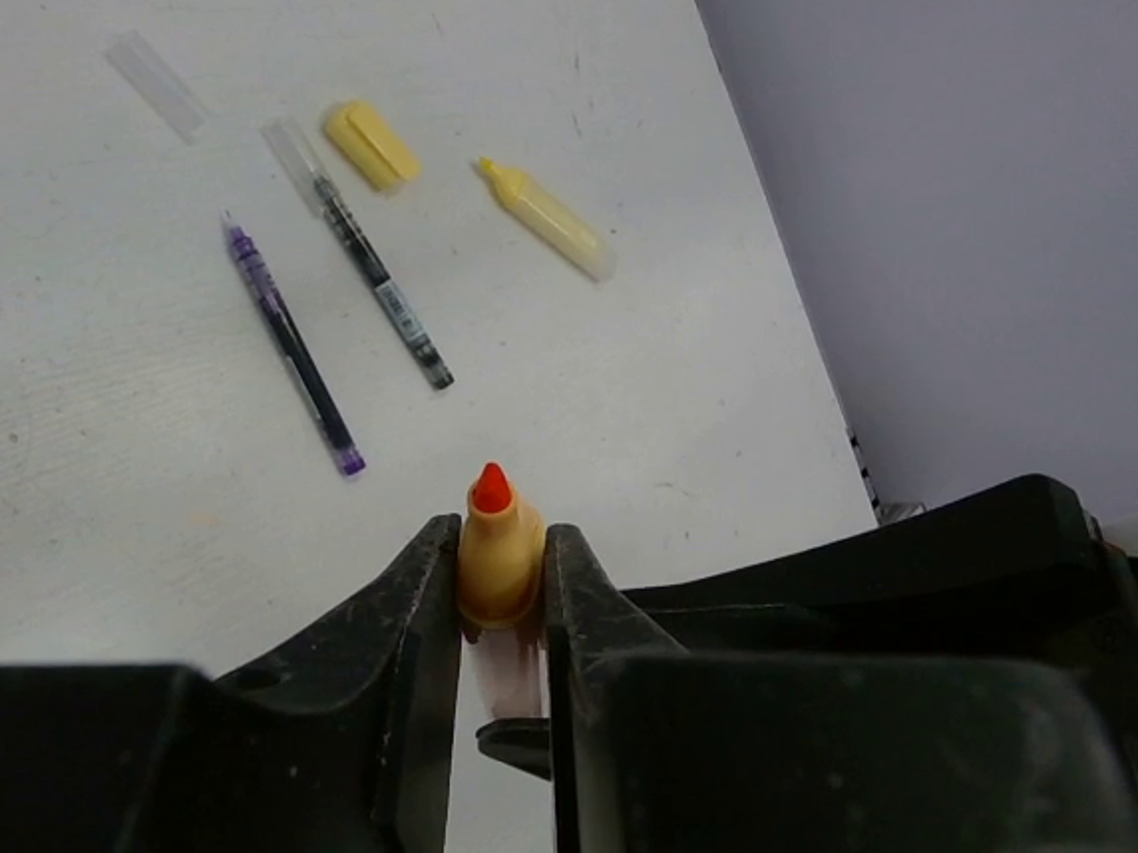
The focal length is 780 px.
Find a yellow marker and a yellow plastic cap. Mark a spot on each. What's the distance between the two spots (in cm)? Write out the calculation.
Yellow marker: pixel (520, 193), depth ≈ 42.7 cm
Yellow plastic cap: pixel (357, 126), depth ≈ 36.0 cm
Difference in the image plane ≈ 7.5 cm
Depth difference = 42.7 - 36.0 = 6.7 cm
Total distance = √(difference in the image plane² + depth difference²) = √(7.5² + 6.7²) = 10.1 cm
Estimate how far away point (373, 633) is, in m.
0.090
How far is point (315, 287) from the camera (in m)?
0.352
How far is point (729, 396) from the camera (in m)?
0.543
